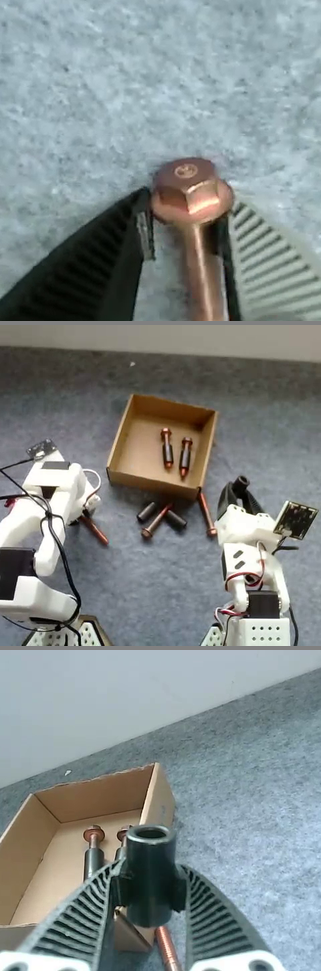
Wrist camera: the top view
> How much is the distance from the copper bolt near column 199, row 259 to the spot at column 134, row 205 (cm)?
2.2 cm
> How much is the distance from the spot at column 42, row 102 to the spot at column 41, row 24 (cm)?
1.9 cm
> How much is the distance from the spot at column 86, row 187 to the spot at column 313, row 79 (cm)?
6.4 cm
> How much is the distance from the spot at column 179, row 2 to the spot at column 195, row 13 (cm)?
0.4 cm
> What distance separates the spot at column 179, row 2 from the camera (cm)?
10.0 cm
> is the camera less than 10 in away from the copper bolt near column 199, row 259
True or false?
true
